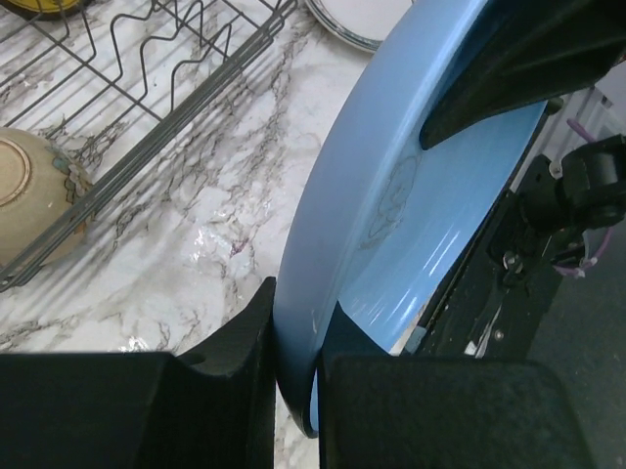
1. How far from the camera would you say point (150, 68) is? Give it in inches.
The camera is 16.1 in from point (150, 68).
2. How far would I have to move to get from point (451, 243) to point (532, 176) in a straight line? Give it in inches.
My estimate is 15.7 in.
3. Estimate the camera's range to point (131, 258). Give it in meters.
Its depth is about 0.356 m.
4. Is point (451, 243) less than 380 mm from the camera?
Yes
